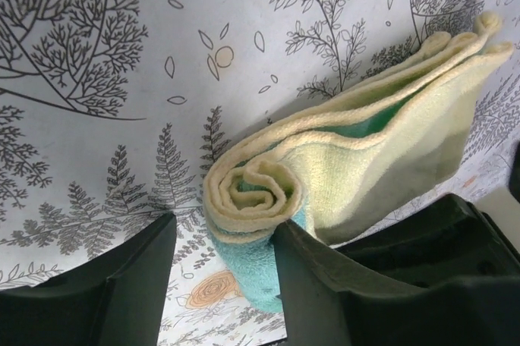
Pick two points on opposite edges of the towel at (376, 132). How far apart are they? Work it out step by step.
Real size ≈ 16.3 cm
Edges: (221, 257), (485, 46)
Apparent size = √((485 - 221)² + (257 - 46)²) = 338 px
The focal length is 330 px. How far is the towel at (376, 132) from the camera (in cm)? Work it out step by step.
Distance from the camera = focal length × real size / apparent size = 330 × 16.3 / 338 = 15.9 cm
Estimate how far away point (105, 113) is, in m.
0.102
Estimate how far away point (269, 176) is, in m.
0.137
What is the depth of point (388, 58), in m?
0.155
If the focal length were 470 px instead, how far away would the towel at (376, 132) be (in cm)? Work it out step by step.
Distance from the camera = focal length × real size / apparent size = 470 × 16.3 / 338 = 22.7 cm
